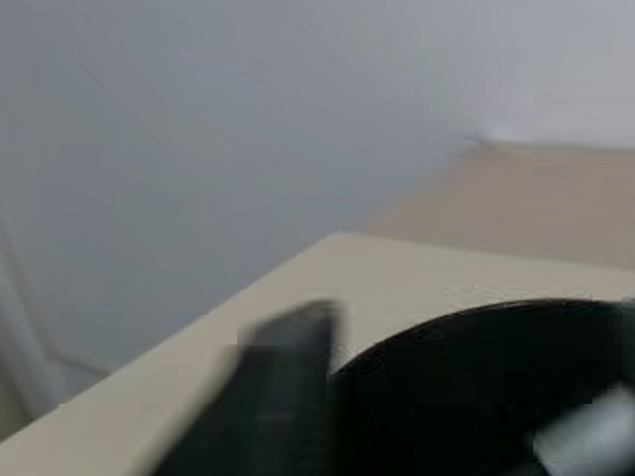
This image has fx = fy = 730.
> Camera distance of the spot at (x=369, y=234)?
534 mm.
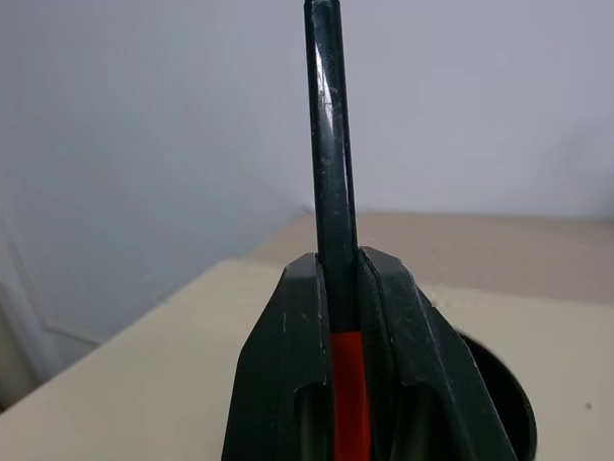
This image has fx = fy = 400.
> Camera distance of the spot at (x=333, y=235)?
94 mm.
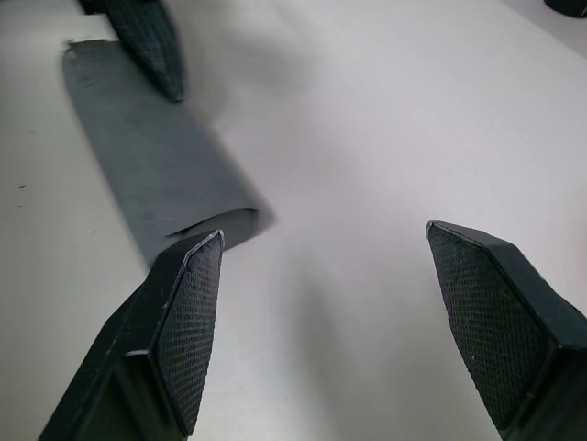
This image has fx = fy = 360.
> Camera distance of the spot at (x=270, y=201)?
219 mm.
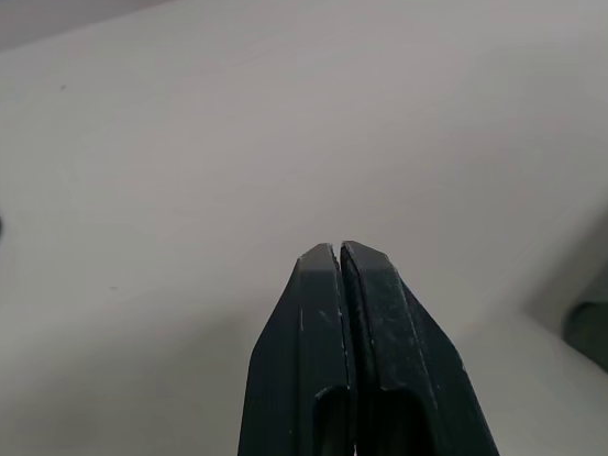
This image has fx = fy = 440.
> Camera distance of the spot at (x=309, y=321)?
68 mm.
